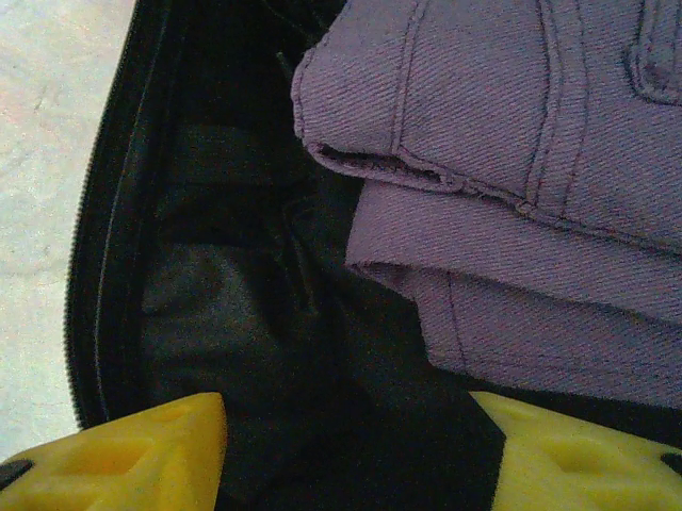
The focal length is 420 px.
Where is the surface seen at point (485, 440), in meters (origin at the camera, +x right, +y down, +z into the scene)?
(0.028, 0.034, 0.077)

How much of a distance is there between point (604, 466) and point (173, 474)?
6.9cm

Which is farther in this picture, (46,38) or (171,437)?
(46,38)

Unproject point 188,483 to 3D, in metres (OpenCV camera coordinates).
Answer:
(-0.026, 0.040, 0.073)

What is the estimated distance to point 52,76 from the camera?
1.311ft

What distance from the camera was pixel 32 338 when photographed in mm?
321

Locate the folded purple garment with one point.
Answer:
[513, 160]

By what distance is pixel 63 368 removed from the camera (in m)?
0.298

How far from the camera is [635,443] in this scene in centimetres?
6.7

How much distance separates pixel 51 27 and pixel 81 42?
0.211 feet

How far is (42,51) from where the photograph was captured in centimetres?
41.9

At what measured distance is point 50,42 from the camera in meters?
0.417

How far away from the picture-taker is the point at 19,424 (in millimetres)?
303

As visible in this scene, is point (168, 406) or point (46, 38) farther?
point (46, 38)

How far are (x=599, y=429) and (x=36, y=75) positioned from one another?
528 mm

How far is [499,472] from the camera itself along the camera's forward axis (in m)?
0.071

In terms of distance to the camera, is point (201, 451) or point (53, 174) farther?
point (53, 174)

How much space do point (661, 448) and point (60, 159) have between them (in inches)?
17.01
